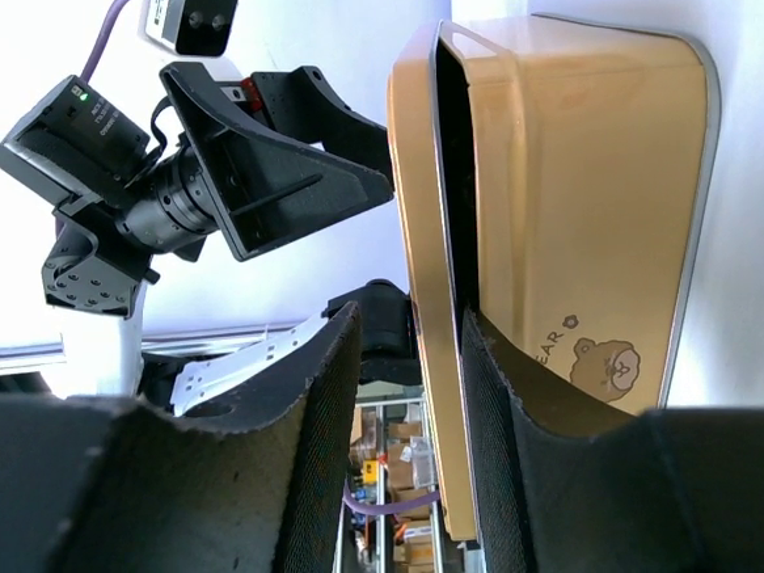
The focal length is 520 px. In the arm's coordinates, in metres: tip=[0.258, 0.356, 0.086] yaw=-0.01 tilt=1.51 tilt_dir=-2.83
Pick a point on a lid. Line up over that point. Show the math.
Lid: at (418, 206)
Spot straight below the gripper: (429, 318)
Gap right in the picture: about -0.020 m
Gap up in the picture: about 0.031 m
Picture right, in the arm's axes = (cos(yaw), sin(yaw)) = (cos(-0.01), sin(-0.01)) = (1.000, -0.010)
Picture up, in the arm's axes = (-sin(yaw), cos(yaw)) = (0.010, 1.000)
Move = gap right * picture right + gap up * picture up = -0.020 * (1.000, -0.010) + 0.031 * (0.010, 1.000) = (-0.020, 0.031) m
New position = tip + move = (0.258, 0.356) + (-0.020, 0.031) = (0.238, 0.387) m
Length of the move = sqrt((-0.020)^2 + 0.031^2) = 0.037 m
Lined up before the move (within 0.02 m)? 0.037 >= 0.02, so no
